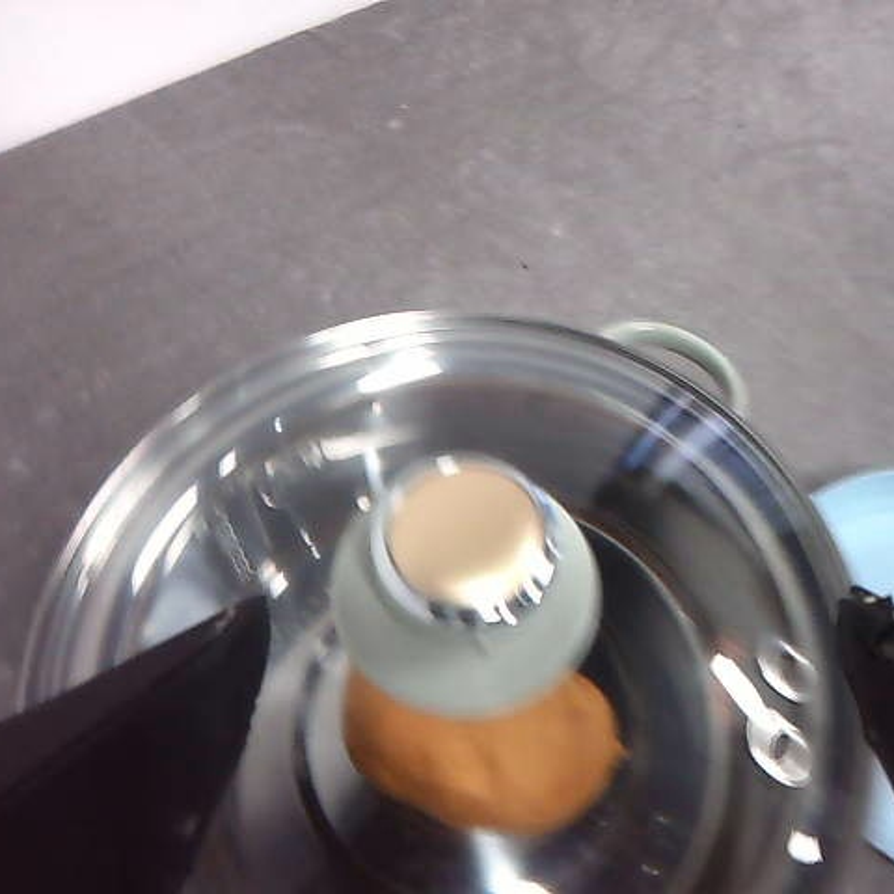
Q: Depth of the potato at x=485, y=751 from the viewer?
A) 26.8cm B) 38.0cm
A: A)
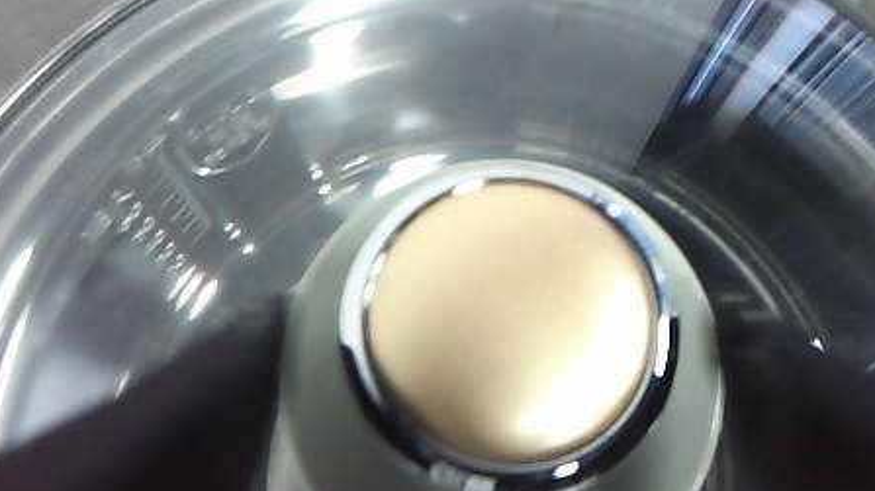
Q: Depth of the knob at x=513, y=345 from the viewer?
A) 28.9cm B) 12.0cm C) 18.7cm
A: B)
